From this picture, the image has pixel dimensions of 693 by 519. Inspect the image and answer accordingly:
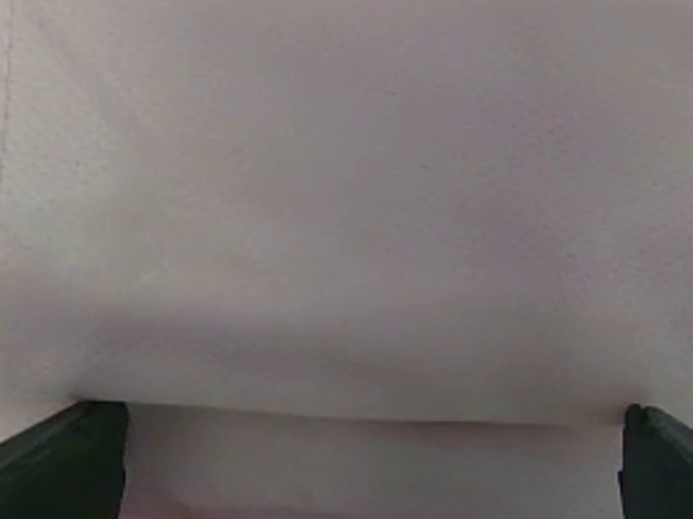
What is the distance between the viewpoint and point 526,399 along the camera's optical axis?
6.00 inches

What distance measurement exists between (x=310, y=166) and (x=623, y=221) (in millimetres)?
48

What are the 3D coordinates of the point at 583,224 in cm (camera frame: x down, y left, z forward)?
(-0.5, -3.6, 14.6)

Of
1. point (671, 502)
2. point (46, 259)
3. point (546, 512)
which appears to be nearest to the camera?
point (671, 502)

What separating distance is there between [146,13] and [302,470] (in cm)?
7.3

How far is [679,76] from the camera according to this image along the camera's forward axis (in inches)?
5.61

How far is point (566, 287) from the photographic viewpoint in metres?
0.147

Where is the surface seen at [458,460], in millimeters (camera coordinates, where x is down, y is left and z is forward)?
(33, -18, 157)

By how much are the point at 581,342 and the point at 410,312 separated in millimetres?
27

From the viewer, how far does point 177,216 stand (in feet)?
0.463

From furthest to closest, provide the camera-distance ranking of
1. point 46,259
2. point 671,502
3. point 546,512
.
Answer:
point 546,512 → point 46,259 → point 671,502

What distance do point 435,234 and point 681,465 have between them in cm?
4.9

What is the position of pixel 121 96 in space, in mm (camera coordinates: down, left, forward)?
(-22, 31, 139)

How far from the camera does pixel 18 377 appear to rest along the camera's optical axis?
146 mm

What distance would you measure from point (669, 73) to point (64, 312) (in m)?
0.094

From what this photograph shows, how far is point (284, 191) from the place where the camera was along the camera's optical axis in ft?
0.468

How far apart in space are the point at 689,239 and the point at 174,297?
7.7cm

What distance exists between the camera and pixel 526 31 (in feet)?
0.460

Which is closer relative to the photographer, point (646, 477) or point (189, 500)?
point (646, 477)

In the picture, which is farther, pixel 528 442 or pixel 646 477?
pixel 528 442

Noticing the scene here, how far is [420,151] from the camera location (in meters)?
0.143

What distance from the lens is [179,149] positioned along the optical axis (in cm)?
14.1
